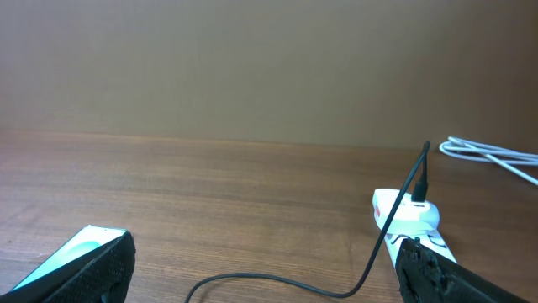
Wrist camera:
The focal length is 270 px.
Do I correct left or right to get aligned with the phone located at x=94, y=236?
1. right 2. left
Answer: 2
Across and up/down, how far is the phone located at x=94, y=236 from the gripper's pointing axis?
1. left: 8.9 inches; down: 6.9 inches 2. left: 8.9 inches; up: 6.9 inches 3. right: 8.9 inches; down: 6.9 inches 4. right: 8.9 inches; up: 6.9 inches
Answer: 1
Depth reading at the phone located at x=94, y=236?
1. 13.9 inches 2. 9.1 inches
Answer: 1
